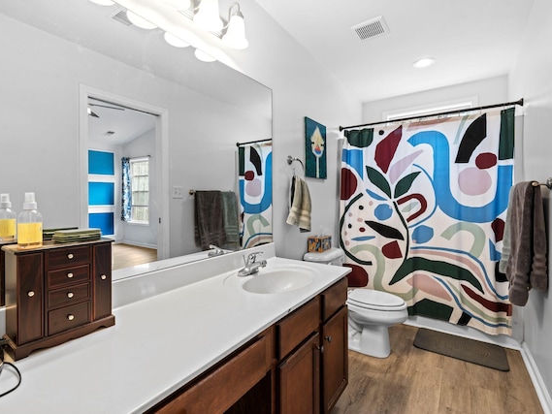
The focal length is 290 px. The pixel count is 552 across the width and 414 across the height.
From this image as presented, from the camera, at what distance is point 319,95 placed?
2627 millimetres

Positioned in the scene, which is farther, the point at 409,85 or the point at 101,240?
the point at 409,85

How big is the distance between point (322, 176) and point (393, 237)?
2.95 feet

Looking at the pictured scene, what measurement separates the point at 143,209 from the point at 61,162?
13.8 inches

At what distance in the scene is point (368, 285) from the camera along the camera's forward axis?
113 inches

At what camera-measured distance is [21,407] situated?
569 millimetres

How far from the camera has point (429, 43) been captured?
7.65ft

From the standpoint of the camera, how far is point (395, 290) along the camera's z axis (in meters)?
2.75

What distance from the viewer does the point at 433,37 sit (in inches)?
88.7

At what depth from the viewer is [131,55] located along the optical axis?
117cm

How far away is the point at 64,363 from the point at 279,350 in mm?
660

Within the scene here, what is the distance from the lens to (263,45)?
1938 mm

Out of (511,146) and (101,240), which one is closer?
(101,240)

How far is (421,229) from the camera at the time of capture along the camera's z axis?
2.65 meters

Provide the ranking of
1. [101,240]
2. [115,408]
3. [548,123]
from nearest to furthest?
[115,408]
[101,240]
[548,123]

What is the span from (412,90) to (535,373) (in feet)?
9.14

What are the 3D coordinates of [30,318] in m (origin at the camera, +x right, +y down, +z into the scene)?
(-0.65, 0.30, 0.76)

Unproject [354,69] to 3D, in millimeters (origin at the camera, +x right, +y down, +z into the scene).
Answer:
(757, -1327, 2774)

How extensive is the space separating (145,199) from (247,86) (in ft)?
3.23

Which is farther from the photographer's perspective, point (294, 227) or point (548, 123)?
point (294, 227)

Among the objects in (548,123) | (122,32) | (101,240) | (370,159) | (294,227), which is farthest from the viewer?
(370,159)

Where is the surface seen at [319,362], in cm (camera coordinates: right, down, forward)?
(21, 74, 138)

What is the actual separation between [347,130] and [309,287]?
6.91 feet
